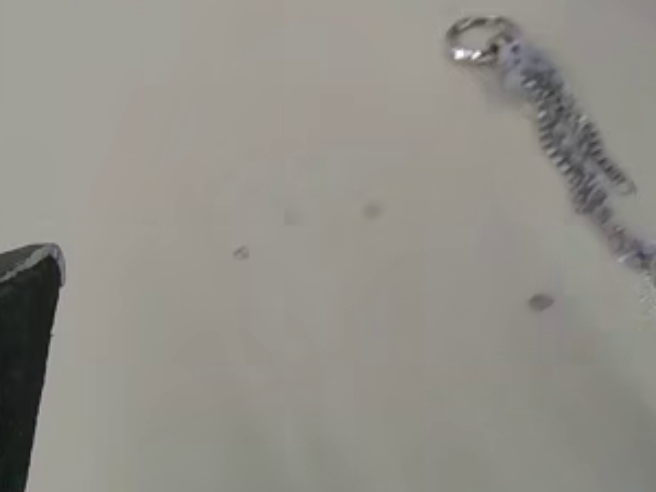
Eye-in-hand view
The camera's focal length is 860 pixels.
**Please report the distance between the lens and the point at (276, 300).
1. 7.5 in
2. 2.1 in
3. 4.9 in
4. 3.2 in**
1.

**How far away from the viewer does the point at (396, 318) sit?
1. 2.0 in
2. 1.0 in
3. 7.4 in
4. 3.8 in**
3.

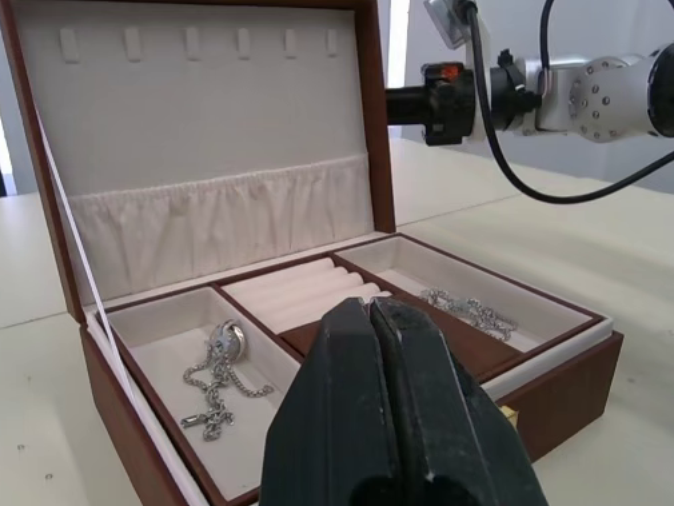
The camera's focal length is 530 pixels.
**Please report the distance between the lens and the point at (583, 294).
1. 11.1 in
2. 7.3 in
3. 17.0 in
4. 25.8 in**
3.

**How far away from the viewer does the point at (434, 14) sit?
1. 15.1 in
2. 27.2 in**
1.

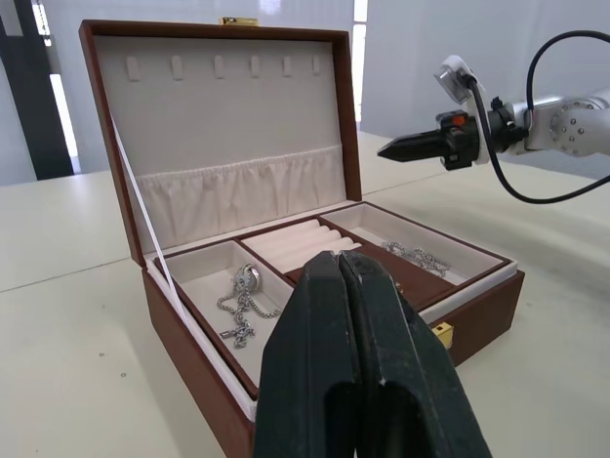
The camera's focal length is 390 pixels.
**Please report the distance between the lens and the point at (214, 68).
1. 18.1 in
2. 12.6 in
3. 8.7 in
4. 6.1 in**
2.

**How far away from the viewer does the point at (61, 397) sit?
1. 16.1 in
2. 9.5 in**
2.

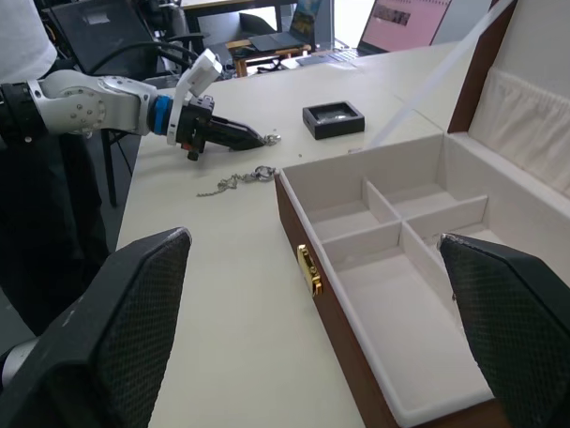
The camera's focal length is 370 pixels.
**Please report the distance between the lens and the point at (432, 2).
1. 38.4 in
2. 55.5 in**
1.

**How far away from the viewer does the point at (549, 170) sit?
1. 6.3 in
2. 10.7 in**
2.

